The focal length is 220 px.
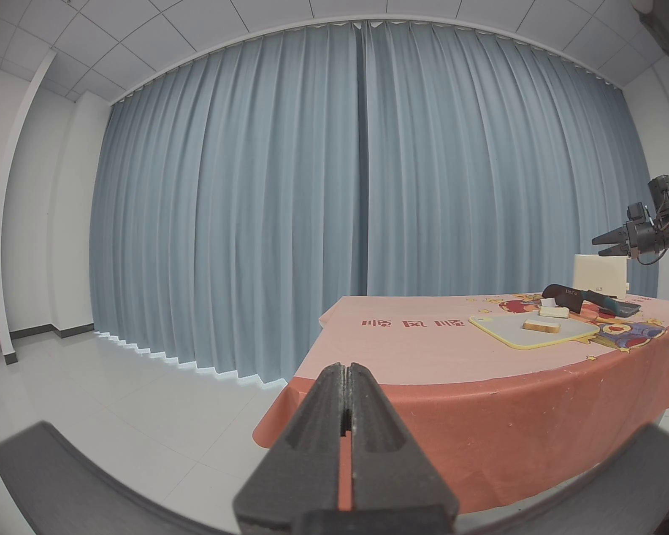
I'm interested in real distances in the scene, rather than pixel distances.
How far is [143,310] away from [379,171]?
216.9cm

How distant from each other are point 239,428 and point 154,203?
173.4 centimetres

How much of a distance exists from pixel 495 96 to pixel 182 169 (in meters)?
2.441

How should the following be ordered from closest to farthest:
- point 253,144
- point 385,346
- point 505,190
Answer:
point 385,346, point 505,190, point 253,144

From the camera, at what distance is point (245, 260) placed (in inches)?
54.66

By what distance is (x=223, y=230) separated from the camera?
1.392 m

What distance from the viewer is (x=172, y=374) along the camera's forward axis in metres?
1.303

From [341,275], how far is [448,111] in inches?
51.66

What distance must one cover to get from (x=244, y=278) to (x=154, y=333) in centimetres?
105.3

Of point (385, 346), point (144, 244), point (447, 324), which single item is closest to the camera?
point (385, 346)

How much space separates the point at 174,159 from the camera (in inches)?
55.65

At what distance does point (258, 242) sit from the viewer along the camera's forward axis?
1352 mm

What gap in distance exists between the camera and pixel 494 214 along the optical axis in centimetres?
116.6

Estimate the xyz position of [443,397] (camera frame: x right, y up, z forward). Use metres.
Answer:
(0.117, -0.143, 0.206)

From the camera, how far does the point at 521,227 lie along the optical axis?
3.743ft

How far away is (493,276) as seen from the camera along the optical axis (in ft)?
3.884

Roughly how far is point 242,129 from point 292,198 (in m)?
0.679

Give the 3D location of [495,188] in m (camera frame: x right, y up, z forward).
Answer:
(1.011, 0.487, 1.140)

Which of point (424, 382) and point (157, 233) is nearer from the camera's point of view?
point (424, 382)

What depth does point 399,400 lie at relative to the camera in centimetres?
21.3

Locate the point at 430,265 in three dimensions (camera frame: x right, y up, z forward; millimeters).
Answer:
(569, 10, 1251)

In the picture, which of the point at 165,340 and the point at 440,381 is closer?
the point at 440,381

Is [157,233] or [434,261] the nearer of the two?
[434,261]
